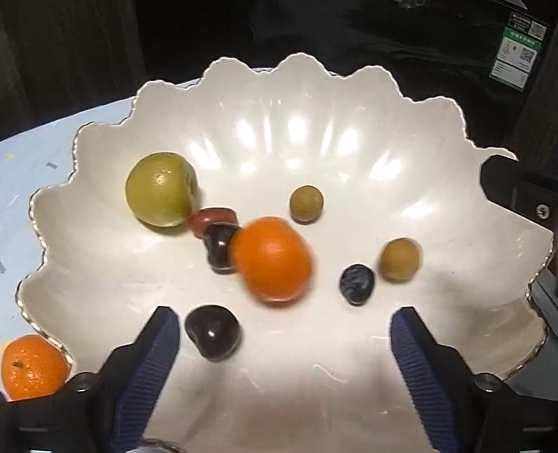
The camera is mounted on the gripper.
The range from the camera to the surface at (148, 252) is 21.5 centimeters.
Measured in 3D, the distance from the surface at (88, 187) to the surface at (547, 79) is 44.4 centimeters.
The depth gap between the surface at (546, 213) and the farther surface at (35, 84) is 33.2 centimeters.
